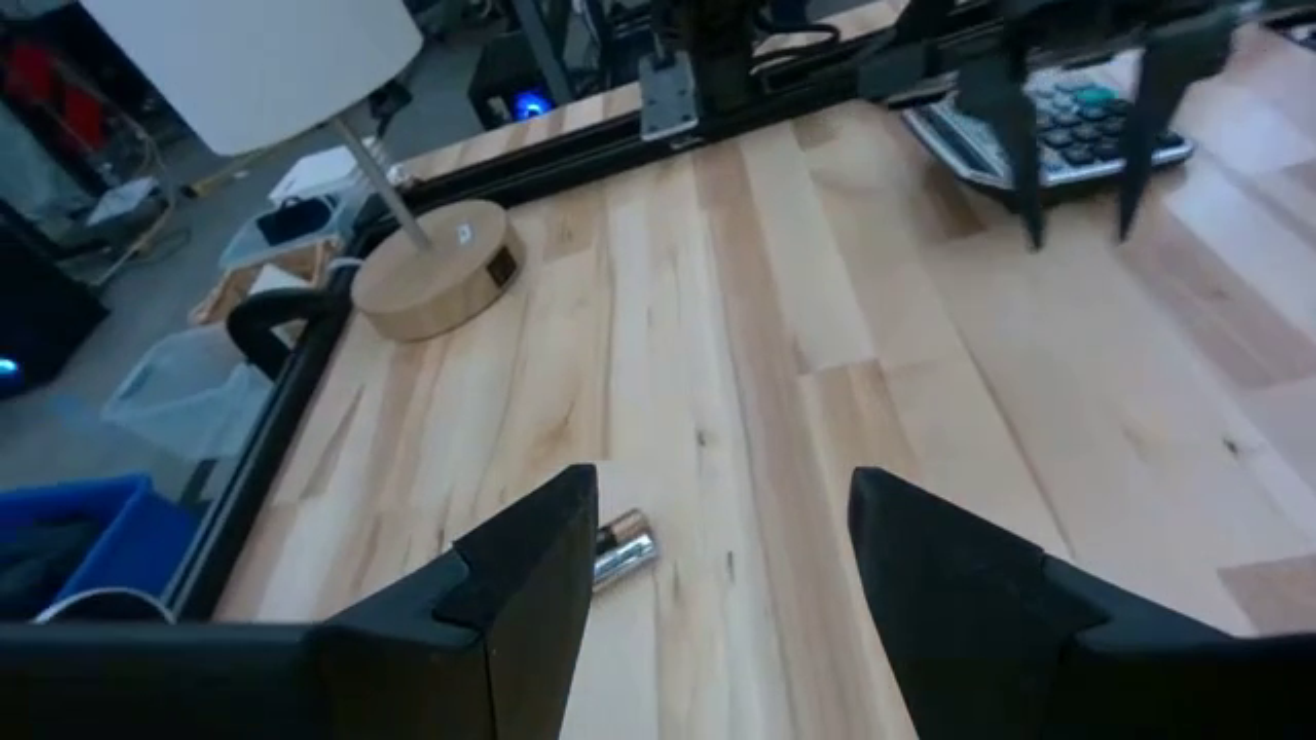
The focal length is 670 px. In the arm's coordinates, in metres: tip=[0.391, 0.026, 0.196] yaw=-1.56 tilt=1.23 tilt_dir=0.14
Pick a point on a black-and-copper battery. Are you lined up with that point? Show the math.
Black-and-copper battery: pixel (624, 541)
Where the gripper would land, going straight down: below the picture
Gap right in the picture ≈ -0.091 m
Gap up in the picture ≈ 0.120 m
Picture right, in the arm's axes = (cos(yaw), sin(yaw)) = (cos(-1.56), sin(-1.56)) = (0.011, -1.000)
Picture up, in the arm's axes = (-sin(yaw), cos(yaw)) = (1.000, 0.011)
Move = gap right × picture right + gap up × picture up = -0.091 × (0.011, -1.000) + 0.120 × (1.000, 0.011) = (0.119, 0.092) m
New position = tip + move = (0.391, 0.026) + (0.119, 0.092) = (0.510, 0.118) m
Distance to move = √(0.119² + 0.092²) = 0.150 m
Lined up (within 0.02 m)? 0.150 ≥ 0.02, so no
